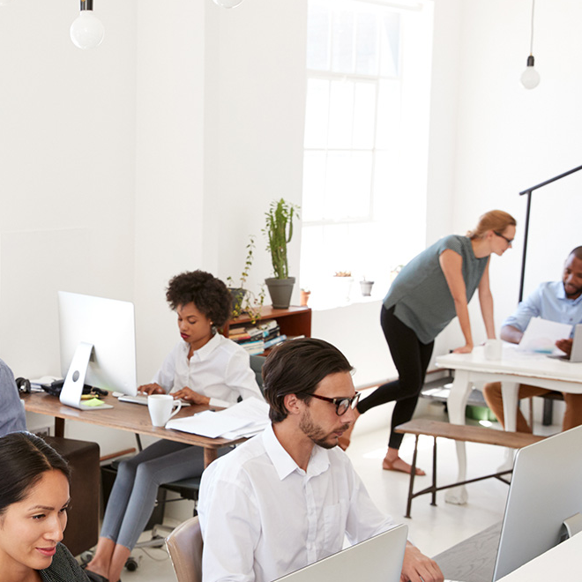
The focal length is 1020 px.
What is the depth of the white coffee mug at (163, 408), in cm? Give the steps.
Endpoints: (147, 403), (183, 403)
True span ≈ 14.4 cm
Span in pixels = 183 − 147 = 36 px
Distance from the camera = focal length × true span / span in pixels = 1020 × 14.4 / 36 = 408.0 cm
